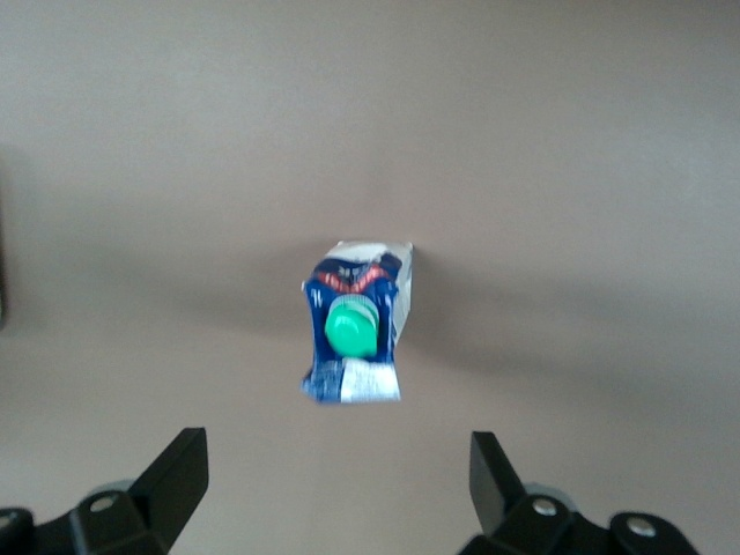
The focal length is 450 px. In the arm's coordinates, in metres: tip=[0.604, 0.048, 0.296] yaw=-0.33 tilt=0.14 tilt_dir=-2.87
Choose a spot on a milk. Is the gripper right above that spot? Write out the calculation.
Milk: pixel (356, 324)
Spot straight below the gripper: (372, 347)
Offset right in the picture ≈ -0.008 m
Offset up in the picture ≈ 0.014 m
Picture right, in the arm's axes = (cos(yaw), sin(yaw)) = (cos(-0.33), sin(-0.33)) = (0.946, -0.324)
Picture up, in the arm's axes = (-sin(yaw), cos(yaw)) = (0.324, 0.946)
Move = offset right × picture right + offset up × picture up = -0.008 × (0.946, -0.324) + 0.014 × (0.324, 0.946) = (-0.003, 0.016) m
Target = tip + move = (0.604, 0.048) + (-0.003, 0.016) = (0.601, 0.064) m
Distance to move = √((-0.003)² + 0.016²) = 0.016 m
Lined up (within 0.02 m)? 0.016 < 0.02, so yes
